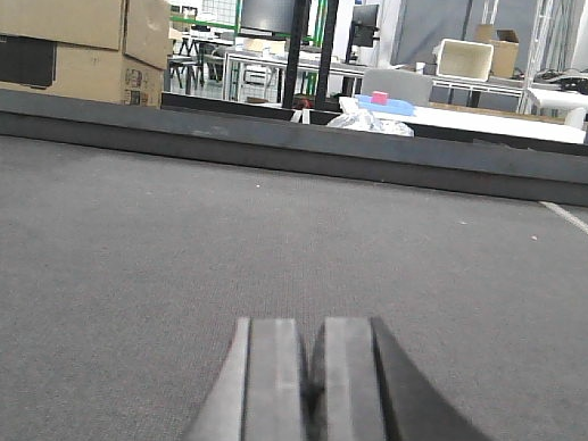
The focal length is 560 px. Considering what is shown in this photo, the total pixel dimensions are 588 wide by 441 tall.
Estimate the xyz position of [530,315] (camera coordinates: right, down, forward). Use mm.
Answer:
(221, 89, 530)

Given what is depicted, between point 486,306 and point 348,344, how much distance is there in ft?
1.549

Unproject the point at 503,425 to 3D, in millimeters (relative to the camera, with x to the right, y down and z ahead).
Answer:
(137, 135, 374)

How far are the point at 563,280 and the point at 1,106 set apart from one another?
0.854m

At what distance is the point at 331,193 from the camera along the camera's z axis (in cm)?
84.0

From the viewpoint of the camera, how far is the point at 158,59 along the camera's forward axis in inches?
42.39

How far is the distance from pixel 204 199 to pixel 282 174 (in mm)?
199

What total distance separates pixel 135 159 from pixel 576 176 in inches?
28.08

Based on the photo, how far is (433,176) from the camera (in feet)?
3.049

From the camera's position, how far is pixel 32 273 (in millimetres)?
505

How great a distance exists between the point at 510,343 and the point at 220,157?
0.591 m

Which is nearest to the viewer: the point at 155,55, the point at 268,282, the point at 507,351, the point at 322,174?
the point at 507,351

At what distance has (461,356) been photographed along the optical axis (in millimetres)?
449

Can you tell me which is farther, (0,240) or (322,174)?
(322,174)

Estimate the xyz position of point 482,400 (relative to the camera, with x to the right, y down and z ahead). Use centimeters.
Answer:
(13.2, 12.6, 39.8)

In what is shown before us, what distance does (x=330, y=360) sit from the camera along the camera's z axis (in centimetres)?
9.9

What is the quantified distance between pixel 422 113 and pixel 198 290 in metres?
1.854

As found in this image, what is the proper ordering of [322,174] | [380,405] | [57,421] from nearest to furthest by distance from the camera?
[380,405], [57,421], [322,174]

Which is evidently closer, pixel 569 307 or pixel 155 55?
pixel 569 307

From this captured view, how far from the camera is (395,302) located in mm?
526

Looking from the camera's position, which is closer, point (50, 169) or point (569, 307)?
point (569, 307)

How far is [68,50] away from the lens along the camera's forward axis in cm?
91.6

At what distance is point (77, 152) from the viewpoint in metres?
0.899
